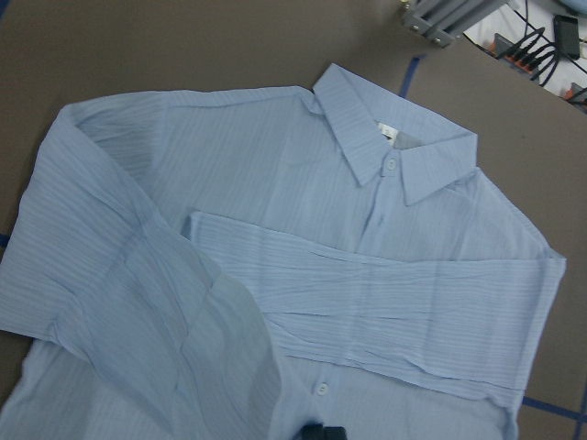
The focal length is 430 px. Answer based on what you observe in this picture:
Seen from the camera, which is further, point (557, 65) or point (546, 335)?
point (557, 65)

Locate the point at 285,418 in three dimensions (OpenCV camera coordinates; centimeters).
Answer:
(-0.4, 8.9, 19.3)

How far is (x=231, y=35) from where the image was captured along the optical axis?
438mm

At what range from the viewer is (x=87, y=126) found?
1.263 ft

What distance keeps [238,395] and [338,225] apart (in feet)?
0.827

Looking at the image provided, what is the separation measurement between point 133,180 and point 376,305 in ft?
0.922

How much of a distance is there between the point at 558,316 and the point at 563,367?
66 millimetres

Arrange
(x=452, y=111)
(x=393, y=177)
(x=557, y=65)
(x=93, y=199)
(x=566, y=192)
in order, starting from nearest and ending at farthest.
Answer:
(x=93, y=199), (x=393, y=177), (x=452, y=111), (x=566, y=192), (x=557, y=65)

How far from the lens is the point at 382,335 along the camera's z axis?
46.6 centimetres

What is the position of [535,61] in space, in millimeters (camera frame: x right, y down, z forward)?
(375, -250, 661)

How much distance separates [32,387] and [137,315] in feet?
0.337

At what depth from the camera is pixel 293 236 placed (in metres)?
0.443

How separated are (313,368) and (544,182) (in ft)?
1.296

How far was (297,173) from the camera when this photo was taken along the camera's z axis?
1.476 feet

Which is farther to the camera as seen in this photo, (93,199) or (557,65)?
(557,65)

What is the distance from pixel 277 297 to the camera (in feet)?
1.416

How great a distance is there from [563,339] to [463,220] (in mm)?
221

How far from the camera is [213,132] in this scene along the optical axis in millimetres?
424

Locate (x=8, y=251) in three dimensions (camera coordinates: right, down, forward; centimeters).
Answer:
(-23.7, 2.4, 35.3)

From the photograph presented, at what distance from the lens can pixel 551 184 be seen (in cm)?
57.1

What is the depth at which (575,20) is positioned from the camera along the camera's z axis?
0.739 metres

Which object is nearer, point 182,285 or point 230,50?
point 182,285

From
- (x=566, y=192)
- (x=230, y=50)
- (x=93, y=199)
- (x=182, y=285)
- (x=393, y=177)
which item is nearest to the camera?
(x=182, y=285)
